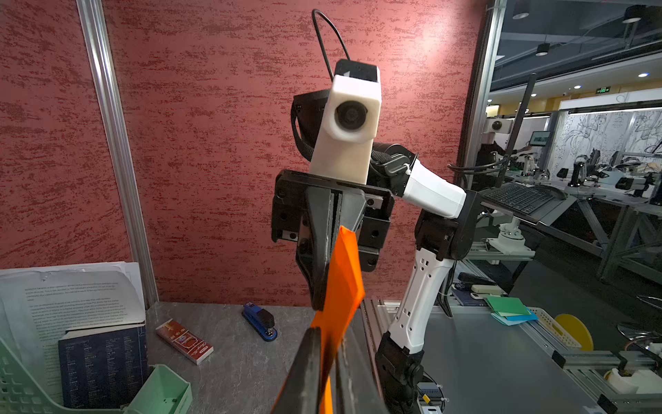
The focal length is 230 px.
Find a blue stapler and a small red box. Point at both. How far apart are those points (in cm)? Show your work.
Blue stapler: pixel (260, 321), depth ≈ 68.9 cm
Small red box: pixel (184, 340), depth ≈ 64.1 cm
Difference in the image plane ≈ 19.7 cm
Depth difference = 68.9 - 64.1 = 4.8 cm
Distance = √(difference in the image plane² + depth difference²) = √(19.7² + 4.8²) = 20.3 cm
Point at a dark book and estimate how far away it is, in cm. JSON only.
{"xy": [103, 365], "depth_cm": 44.6}
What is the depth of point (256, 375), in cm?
57.7
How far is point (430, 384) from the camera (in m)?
0.559
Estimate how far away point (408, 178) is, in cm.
29.9
